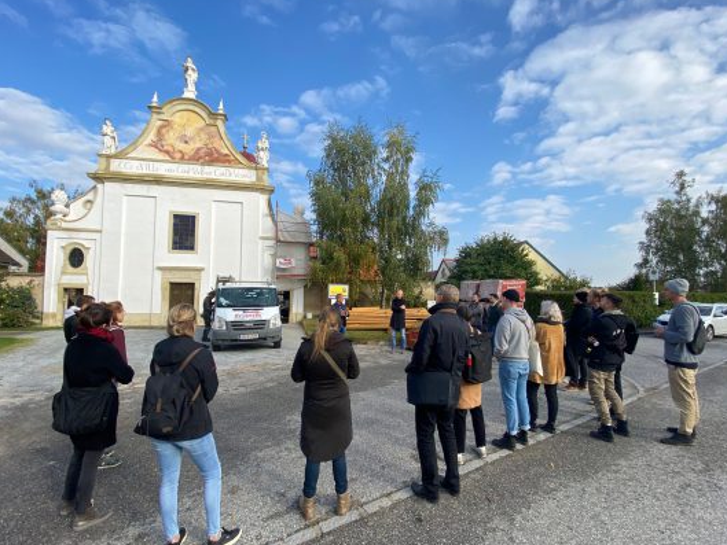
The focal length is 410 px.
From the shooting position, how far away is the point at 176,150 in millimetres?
24646

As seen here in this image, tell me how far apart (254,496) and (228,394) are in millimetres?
4191

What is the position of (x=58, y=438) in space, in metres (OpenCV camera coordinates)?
(-3.89, 2.12, 5.11)

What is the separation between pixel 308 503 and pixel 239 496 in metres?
0.80

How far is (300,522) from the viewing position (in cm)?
317

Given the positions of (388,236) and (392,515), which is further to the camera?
(388,236)

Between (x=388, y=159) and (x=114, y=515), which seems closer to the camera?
(x=114, y=515)

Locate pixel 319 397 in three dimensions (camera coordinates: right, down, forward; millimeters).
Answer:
(-346, 976, 3150)

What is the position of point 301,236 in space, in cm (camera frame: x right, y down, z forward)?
(-415, -237, 2715)

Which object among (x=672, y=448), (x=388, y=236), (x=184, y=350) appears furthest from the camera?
(x=388, y=236)

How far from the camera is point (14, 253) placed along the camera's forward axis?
30842 mm

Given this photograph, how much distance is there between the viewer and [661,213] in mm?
33140

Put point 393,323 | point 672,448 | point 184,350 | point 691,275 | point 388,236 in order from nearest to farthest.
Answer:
1. point 184,350
2. point 672,448
3. point 393,323
4. point 388,236
5. point 691,275

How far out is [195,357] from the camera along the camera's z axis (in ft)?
9.01

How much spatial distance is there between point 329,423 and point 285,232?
2489cm

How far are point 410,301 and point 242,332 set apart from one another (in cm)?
1328

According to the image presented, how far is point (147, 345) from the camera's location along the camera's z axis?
573 inches

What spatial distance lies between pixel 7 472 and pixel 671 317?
25.4 ft

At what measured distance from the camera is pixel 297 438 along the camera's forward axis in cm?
510

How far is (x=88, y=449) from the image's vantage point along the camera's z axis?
3202 mm

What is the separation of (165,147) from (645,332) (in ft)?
93.1

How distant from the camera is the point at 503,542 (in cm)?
294
